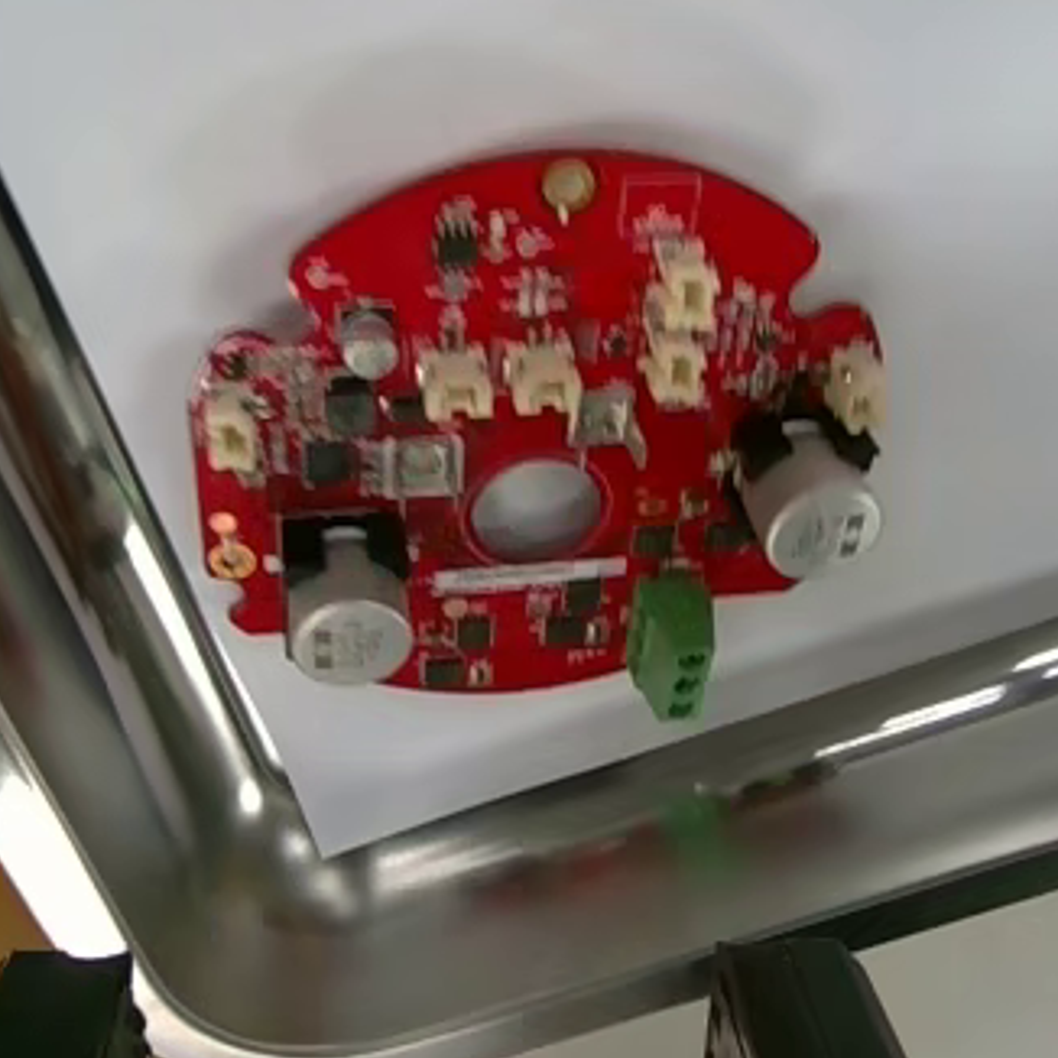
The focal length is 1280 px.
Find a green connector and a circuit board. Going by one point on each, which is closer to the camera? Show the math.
Green connector: at (673, 627), depth: about 18.0 cm
Circuit board: at (634, 332), depth: about 16.0 cm
Depths: 16.0 < 18.0
Answer: circuit board
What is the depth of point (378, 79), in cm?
15.5
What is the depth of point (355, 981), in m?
0.194
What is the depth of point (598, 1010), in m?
0.191
